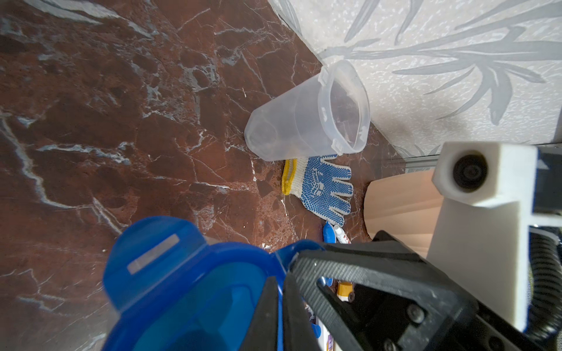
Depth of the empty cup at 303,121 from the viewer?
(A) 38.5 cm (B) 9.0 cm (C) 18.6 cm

C

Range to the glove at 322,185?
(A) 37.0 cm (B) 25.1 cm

A

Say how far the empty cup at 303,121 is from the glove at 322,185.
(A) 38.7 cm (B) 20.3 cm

B

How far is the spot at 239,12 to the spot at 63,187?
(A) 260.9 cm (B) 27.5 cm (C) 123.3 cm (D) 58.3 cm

B

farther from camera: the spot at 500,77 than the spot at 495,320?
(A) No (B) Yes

B

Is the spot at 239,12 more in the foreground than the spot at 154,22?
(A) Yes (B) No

B

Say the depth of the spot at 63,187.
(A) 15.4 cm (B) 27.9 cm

A

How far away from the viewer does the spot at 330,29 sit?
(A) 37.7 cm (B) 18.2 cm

A

